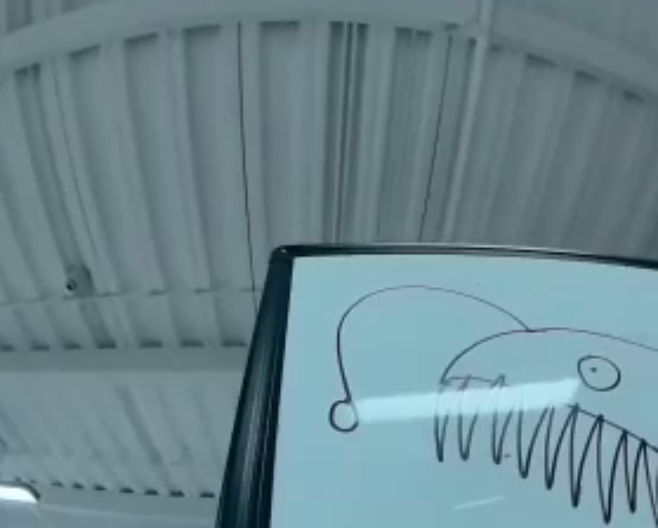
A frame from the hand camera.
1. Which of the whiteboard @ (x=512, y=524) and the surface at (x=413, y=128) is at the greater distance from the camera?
The surface at (x=413, y=128) is more distant.
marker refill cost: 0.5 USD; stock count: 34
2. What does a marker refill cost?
A marker refill costs 0.5 USD.
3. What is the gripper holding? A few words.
Nothing visible; no gripper in view
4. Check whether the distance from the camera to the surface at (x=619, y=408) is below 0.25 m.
Yep.
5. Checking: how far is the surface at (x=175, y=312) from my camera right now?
1.67 m.
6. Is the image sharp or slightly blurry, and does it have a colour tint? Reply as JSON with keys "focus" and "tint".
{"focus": "slightly blurry", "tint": "blue-green"}
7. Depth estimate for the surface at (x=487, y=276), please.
Roughly 0.28 m from the viewpoint.
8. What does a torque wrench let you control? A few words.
How tightly a fastener is turned
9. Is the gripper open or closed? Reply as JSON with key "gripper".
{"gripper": "not visible"}
